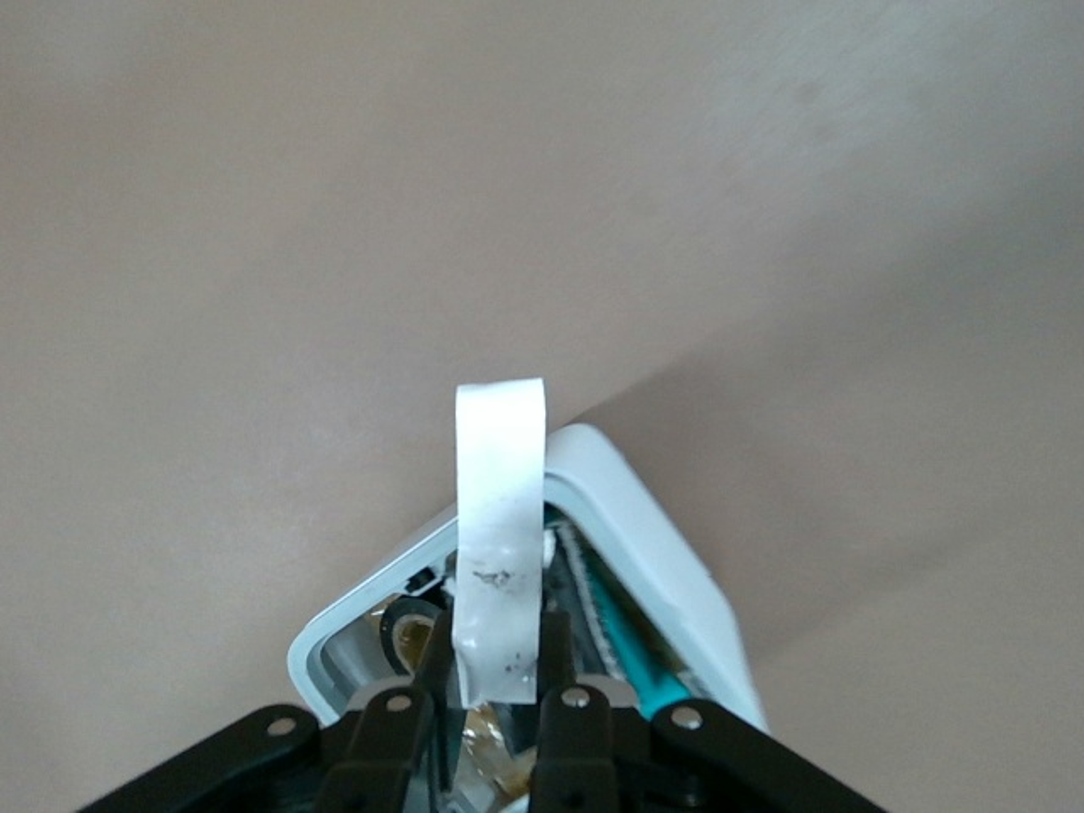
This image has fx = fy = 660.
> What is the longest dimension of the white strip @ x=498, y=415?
about 0.070 meters
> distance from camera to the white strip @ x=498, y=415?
about 0.144 meters
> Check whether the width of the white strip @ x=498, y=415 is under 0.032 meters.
yep
